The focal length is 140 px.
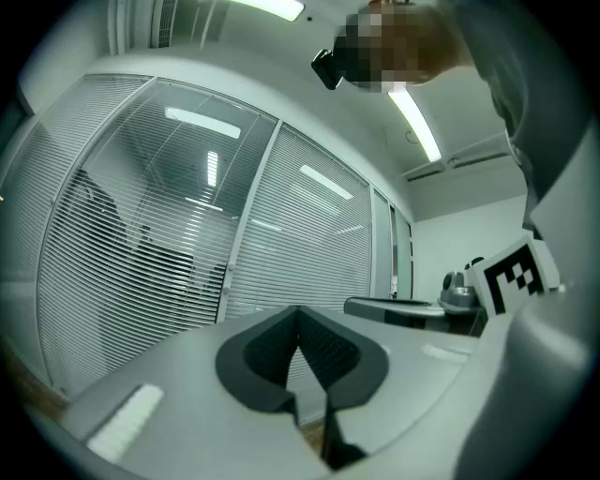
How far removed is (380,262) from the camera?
59.59 inches

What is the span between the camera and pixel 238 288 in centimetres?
63.2

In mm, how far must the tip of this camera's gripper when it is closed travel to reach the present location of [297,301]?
759

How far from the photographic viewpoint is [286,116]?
1.15 meters

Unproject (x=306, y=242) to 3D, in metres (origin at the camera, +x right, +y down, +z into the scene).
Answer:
(0.034, 0.017, 0.936)

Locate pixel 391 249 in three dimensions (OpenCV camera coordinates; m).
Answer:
(1.269, 0.142, 1.788)

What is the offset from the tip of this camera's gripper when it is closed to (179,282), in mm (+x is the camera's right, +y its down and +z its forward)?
(-533, 133, 377)

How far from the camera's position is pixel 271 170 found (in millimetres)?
902

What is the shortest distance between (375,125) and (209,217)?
3.57 meters

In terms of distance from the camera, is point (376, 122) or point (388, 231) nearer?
point (388, 231)

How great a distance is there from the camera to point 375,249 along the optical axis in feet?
4.79

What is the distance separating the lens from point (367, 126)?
2.39 metres

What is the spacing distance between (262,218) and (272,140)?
65.4 centimetres

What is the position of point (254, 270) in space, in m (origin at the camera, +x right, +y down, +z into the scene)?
(-0.238, 0.158, 0.698)

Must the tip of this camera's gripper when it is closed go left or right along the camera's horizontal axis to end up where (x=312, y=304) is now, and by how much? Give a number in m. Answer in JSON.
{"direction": "right", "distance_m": 0.067}

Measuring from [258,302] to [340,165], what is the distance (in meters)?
1.55

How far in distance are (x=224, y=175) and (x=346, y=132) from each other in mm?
2086

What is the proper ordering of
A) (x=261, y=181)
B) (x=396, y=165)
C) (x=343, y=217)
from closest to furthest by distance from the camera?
(x=261, y=181), (x=343, y=217), (x=396, y=165)

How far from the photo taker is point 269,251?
77.0cm

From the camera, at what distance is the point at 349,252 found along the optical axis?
118.8cm

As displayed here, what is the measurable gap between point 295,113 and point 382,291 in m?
2.22

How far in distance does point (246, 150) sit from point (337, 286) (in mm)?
1165

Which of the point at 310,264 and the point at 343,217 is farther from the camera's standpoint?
the point at 343,217

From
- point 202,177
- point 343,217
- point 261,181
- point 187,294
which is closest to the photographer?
point 187,294

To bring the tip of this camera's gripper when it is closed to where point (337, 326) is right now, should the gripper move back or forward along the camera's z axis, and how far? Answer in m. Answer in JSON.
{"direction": "back", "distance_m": 0.038}

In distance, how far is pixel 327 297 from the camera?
0.94 metres

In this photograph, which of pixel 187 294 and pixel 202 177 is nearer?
pixel 187 294
